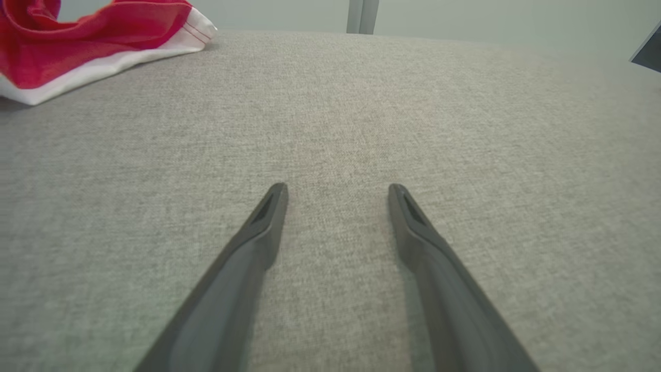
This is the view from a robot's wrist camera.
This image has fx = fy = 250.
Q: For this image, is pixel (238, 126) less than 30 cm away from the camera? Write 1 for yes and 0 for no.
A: 1
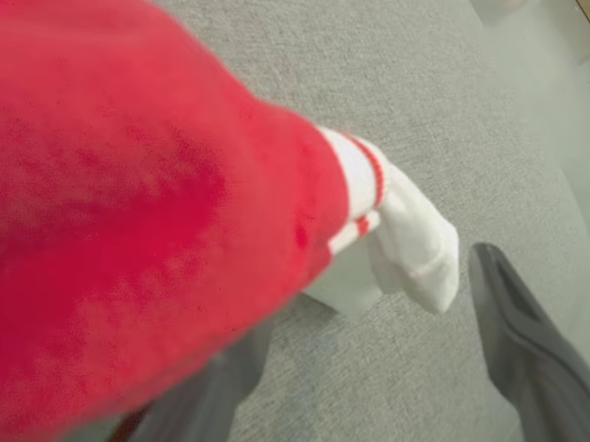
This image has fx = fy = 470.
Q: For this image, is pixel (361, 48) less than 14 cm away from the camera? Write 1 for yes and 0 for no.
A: 0
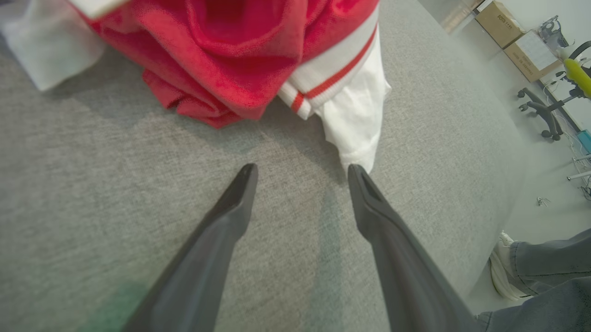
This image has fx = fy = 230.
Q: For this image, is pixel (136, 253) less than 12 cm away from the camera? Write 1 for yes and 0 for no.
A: 1
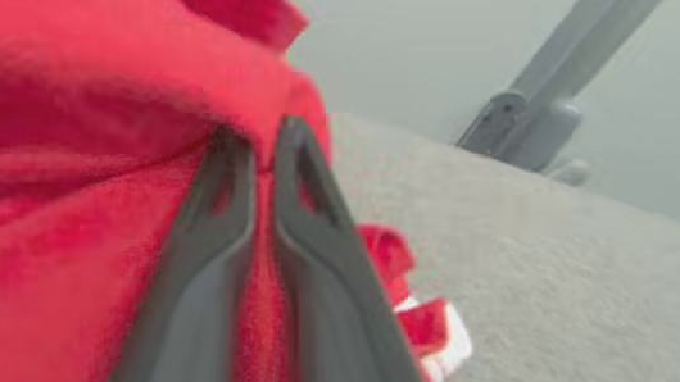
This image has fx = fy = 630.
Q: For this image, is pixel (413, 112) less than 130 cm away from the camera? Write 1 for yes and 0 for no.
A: 1
